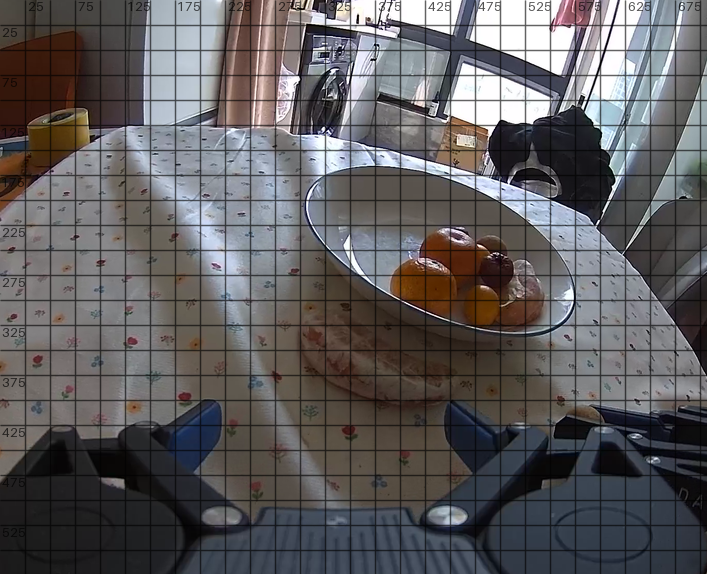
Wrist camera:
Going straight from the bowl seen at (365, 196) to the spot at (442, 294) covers 13.1cm.
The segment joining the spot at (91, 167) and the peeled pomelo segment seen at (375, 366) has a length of 34.4cm.
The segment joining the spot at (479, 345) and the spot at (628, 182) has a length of 125.1cm.
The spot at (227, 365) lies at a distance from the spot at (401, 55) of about 288.0cm.
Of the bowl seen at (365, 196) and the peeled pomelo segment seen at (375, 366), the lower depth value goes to the peeled pomelo segment.
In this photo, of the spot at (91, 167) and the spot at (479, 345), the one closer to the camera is the spot at (479, 345).
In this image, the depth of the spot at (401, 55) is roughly 243.6cm.
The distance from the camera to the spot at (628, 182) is 104.1cm.
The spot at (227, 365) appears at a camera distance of 17.4cm.
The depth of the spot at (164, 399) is 16.0cm.
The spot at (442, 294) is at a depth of 21.7cm.
